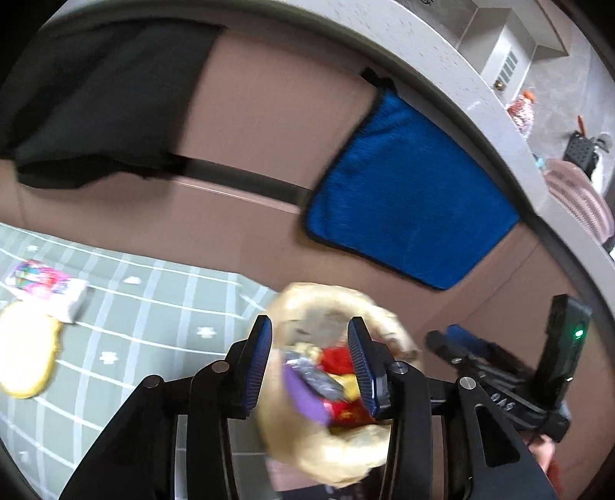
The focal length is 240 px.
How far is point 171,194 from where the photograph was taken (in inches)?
8.20

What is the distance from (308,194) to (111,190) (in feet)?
0.731

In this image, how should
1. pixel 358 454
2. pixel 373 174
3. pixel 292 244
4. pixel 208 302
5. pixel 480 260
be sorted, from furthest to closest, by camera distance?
pixel 480 260
pixel 292 244
pixel 208 302
pixel 373 174
pixel 358 454

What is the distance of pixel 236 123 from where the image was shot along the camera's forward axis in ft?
0.577

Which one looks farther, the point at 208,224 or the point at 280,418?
the point at 208,224

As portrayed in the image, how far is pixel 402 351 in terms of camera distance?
29.1cm

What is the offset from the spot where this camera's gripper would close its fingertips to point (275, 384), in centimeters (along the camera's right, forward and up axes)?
(-2.8, 5.3, -7.4)

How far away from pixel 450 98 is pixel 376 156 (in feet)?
0.331

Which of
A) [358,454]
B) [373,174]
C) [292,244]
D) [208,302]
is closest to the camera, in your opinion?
[358,454]

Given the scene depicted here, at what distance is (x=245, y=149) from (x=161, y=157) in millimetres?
77

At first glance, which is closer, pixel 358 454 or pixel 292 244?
pixel 358 454

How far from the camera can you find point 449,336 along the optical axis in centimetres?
21.9

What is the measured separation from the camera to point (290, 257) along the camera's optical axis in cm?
29.4

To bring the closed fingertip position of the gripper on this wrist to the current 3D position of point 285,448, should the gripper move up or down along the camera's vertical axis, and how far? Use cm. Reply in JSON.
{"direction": "down", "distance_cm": 12.7}

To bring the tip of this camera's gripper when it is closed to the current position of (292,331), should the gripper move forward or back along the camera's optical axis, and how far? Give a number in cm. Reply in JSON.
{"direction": "forward", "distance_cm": 12.0}

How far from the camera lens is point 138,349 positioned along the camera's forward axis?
0.560 ft

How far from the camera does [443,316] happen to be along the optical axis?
0.467 m

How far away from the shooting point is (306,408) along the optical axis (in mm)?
183

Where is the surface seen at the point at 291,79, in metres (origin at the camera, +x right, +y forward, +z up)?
(-0.014, 0.156, 0.151)

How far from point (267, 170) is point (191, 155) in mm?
76

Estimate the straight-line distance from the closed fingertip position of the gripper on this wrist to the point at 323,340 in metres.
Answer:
0.243

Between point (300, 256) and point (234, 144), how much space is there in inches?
6.18

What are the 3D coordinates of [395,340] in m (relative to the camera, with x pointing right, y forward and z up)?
(0.124, 0.303, -0.114)

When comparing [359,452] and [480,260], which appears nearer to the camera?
[359,452]

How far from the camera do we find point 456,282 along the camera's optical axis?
15.65 inches

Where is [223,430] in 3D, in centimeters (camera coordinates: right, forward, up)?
(-2.3, 4.9, -4.6)

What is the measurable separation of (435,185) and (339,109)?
0.473 ft
